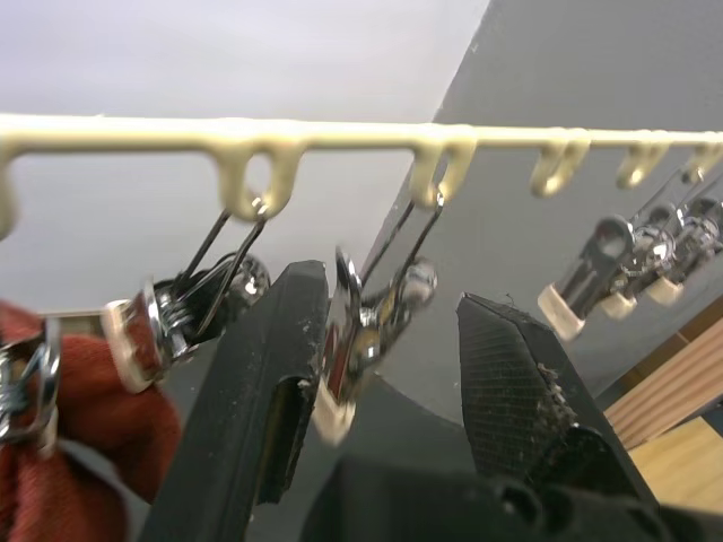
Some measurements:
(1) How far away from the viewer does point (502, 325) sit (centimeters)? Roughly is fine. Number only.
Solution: 9
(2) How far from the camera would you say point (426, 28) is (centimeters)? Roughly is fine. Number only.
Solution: 58
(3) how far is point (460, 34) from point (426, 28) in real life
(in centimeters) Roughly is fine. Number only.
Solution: 6
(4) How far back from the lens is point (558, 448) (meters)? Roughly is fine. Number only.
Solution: 0.06
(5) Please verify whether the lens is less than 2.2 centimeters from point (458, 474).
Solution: nope
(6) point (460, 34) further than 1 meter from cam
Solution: nope
